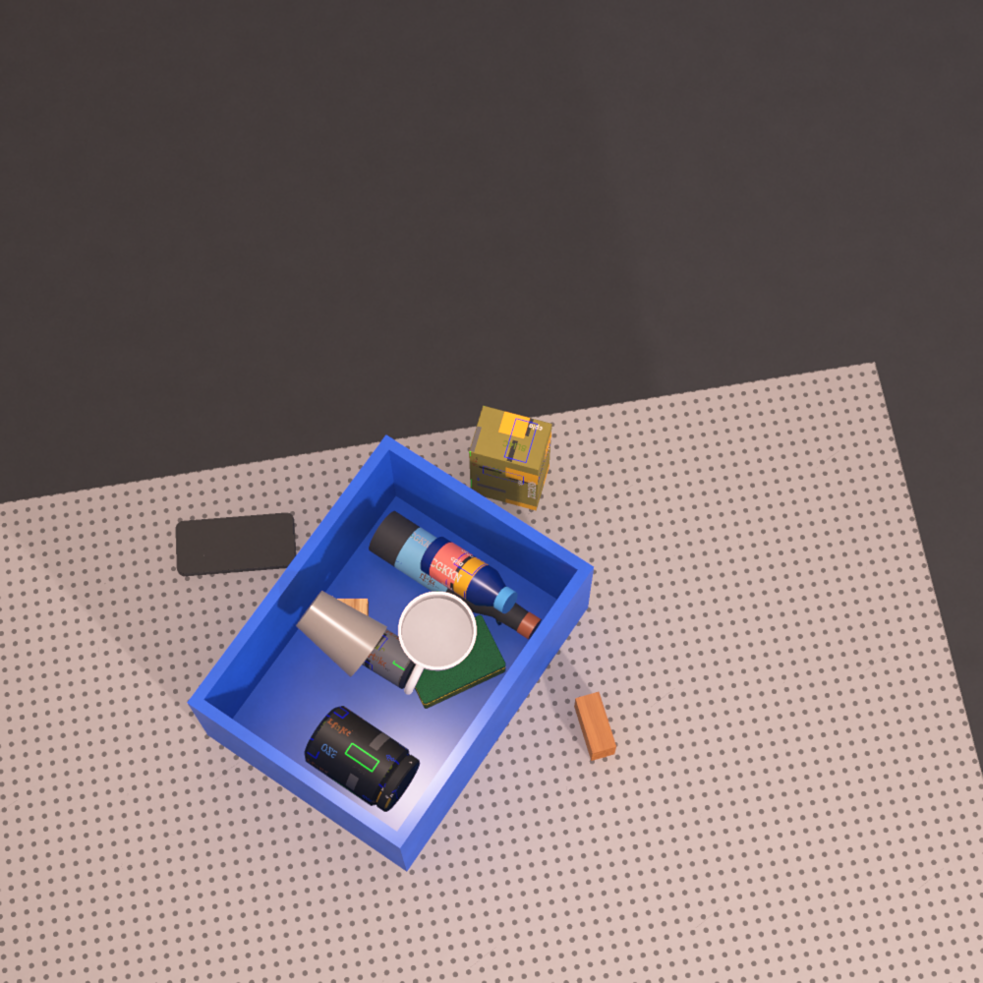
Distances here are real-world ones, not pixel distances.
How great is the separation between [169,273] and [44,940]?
1359mm

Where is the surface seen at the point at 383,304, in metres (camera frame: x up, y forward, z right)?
(0.318, 3.330, -0.183)

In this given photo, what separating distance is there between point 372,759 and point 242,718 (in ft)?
0.650

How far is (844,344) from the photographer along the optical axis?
10.829 feet

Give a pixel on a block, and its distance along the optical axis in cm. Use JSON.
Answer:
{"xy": [595, 725], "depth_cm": 237.9}

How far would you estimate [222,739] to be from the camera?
2.364 meters

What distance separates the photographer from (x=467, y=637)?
2.367 meters

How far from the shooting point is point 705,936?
2.338m

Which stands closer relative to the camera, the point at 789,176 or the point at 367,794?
the point at 367,794

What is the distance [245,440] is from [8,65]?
0.849m

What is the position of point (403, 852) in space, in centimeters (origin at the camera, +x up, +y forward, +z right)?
(-41.4, 224.9, -10.1)

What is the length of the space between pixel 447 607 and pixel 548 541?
0.151 meters

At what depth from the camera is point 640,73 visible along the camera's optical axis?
3.481 m

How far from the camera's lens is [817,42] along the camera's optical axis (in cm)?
350.0

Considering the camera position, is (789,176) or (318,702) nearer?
(318,702)

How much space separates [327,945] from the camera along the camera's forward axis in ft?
7.665

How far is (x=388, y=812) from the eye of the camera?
238.7 cm

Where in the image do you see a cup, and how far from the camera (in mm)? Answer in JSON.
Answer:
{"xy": [340, 631], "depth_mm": 2273}

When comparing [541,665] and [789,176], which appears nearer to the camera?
[541,665]
